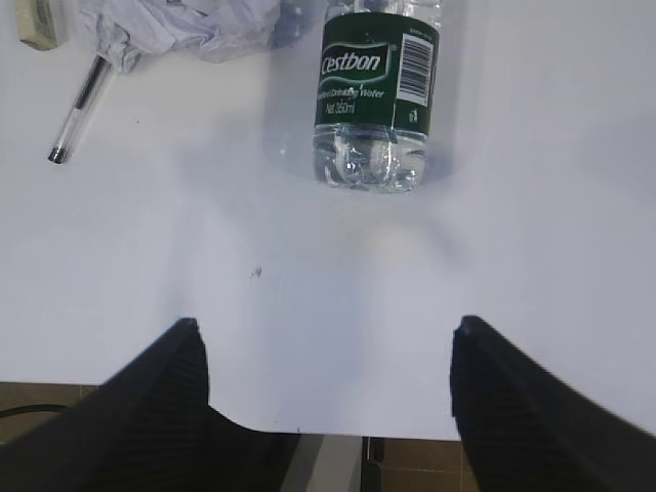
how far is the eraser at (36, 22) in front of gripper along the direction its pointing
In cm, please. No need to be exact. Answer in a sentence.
Ignoring sideways offset, the eraser at (36, 22) is ahead of the fingertips along the gripper's axis by 24 centimetres.
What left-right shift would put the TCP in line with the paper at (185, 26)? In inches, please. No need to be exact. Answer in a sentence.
I need to move sideways to line up with the paper at (185, 26), and the move is 3 inches left.
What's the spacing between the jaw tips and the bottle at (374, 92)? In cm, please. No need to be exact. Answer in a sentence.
The straight-line distance between the gripper tips and the bottle at (374, 92) is 15 centimetres.
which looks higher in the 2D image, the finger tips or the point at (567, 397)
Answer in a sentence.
The finger tips are higher in the 2D image.
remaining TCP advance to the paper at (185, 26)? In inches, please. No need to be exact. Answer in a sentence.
The gripper's remaining advance to be level with the paper at (185, 26) is 8 inches.
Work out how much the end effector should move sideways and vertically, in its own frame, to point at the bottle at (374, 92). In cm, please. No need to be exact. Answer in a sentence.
The alignment correction needed for the bottle at (374, 92) in the tool frame is 3 centimetres right and 3 centimetres up.
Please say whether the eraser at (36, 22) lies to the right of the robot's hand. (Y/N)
N
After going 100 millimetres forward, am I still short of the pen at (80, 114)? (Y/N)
Y
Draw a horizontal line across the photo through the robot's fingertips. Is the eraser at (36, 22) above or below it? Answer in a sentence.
The eraser at (36, 22) appears above the robot's fingertips in the photo.
